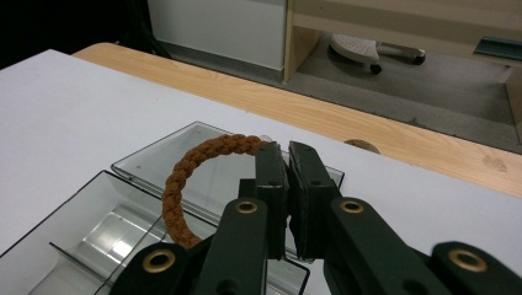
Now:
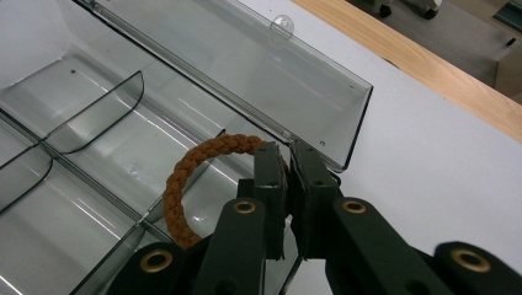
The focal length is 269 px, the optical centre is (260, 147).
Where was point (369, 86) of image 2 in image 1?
[341, 173]
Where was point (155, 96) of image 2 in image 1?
hidden
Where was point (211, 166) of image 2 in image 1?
hidden
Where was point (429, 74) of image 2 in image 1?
[399, 142]
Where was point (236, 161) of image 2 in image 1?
hidden
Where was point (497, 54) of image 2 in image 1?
[501, 77]
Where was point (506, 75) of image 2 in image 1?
[517, 95]
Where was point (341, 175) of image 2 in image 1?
hidden
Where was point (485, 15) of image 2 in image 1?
[467, 53]
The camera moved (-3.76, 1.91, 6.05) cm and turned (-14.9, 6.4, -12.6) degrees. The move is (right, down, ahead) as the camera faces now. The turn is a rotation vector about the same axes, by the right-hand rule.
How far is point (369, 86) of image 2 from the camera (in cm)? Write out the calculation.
In image 1: (341, 173)
Lens distortion: small
With the camera's turn undone = (341, 173) rotated by (14.9, -6.4, 12.6) degrees = (310, 117)
Disparity in x = 310 - 369 = -59 px
Pixels from centre = 310 - 260 = 50 px
Depth = (focal length * move right - pixels from centre * move ahead) / disparity = (269 * (-3.76) - 50 * 6.05) / (-59) = (-1011.44 - 302.5) / (-59) = -1313.94 / (-59) = 22.3 cm
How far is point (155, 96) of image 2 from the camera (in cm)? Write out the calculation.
In image 1: hidden, so can't triangulate
Estimated depth ≈ 16.3 cm
